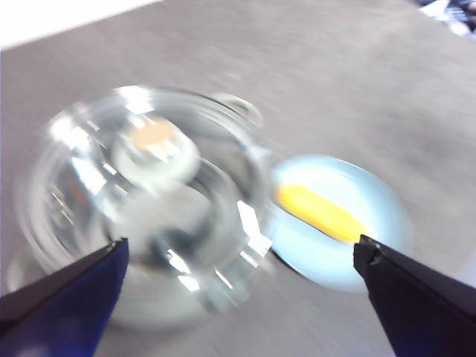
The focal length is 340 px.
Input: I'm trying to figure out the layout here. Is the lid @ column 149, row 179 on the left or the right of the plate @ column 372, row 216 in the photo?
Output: left
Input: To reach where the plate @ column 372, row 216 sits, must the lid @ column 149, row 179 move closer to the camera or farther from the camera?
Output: farther
